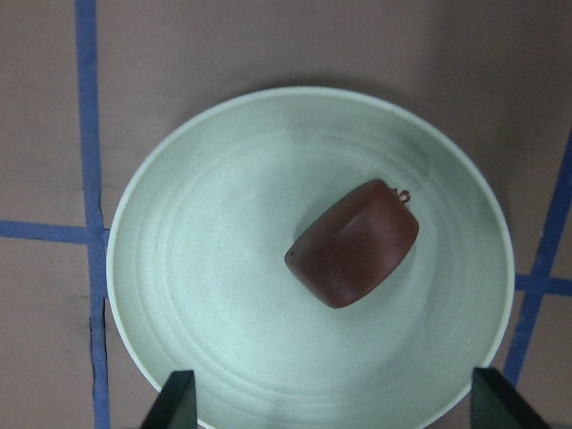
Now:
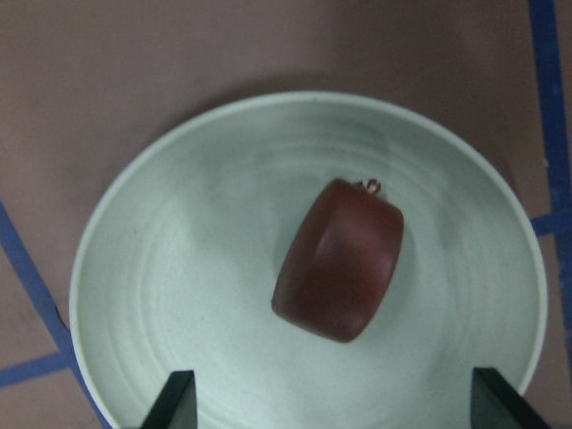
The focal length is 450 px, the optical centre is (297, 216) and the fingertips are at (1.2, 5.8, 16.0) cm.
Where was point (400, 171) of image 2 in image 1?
[428, 193]
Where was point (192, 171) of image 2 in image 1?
[266, 127]
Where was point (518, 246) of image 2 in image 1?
[497, 288]
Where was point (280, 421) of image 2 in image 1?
[242, 359]
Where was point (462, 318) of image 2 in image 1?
[426, 331]
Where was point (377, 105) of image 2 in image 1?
[438, 135]
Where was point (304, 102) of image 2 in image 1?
[383, 110]
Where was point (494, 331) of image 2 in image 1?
[448, 350]
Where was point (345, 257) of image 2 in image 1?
[365, 241]
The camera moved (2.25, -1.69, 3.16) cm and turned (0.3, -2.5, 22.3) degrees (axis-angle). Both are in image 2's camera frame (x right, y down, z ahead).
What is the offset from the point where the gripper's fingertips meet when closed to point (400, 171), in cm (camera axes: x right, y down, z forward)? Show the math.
Same point in image 1: (428, 193)
Lens distortion: small
With the camera's turn undone = (428, 193) rotated by (-0.3, 2.5, -22.3) degrees = (431, 143)
Parallax in x = 431 - 400 = 31 px
Pixels from centre = 431 - 297 = 134 px
Depth = (focal length * move right - pixels from centre * move ahead) / parallax = (450 * 2.25 - 134 * 3.16) / 31 = (1012.5 - 423.44) / 31 = 589.06 / 31 = 19.0 cm
Right of the camera = (x - centre x) * depth / focal length = (400 - 297) * 19.0 / 450 = 4.3 cm
Down from the camera = (y - centre y) * depth / focal length = (171 - 216) * 19.0 / 450 = -1.9 cm
From the fingertips = (right, down, depth) - fingertips = (4.3, -1.9, 19.0) - (1.2, 5.8, 16.0) = (3.1, -7.7, 3.0) cm
Is that point where the fingertips would close? no
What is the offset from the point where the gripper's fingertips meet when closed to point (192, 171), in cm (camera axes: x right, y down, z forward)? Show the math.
Same point in image 1: (266, 127)
Lens distortion: small
With the camera's turn undone = (266, 127) rotated by (-0.3, 2.5, -22.3) degrees = (254, 144)
Parallax in x = 254 - 192 = 62 px
Pixels from centre = 254 - 297 = -43 px
Depth = (focal length * move right - pixels from centre * move ahead) / parallax = (450 * 2.25 - (-43) * 3.16) / 62 = (1012.5 - (-135.88)) / 62 = 1148.38 / 62 = 18.5 cm
Right of the camera = (x - centre x) * depth / focal length = (192 - 297) * 18.5 / 450 = -4.3 cm
Down from the camera = (y - centre y) * depth / focal length = (171 - 216) * 18.5 / 450 = -1.9 cm
From the fingertips = (right, down, depth) - fingertips = (-4.3, -1.9, 18.5) - (1.2, 5.8, 16.0) = (-5.5, -7.7, 2.5) cm
Is that point where the fingertips would close? no
